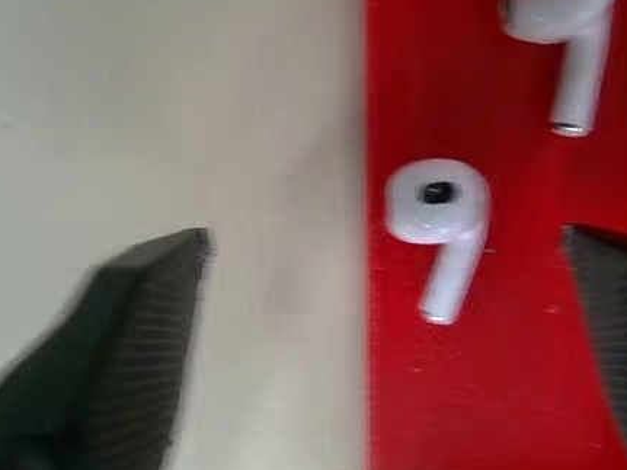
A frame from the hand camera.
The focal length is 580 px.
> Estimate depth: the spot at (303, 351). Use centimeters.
13.9 cm.
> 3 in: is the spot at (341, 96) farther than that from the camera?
Yes.
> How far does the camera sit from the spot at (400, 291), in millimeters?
130 mm.
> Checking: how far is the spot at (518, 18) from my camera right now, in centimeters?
10.3 cm.
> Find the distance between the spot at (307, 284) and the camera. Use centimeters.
13.5 cm.
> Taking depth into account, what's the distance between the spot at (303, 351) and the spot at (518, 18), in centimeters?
8.7 cm.
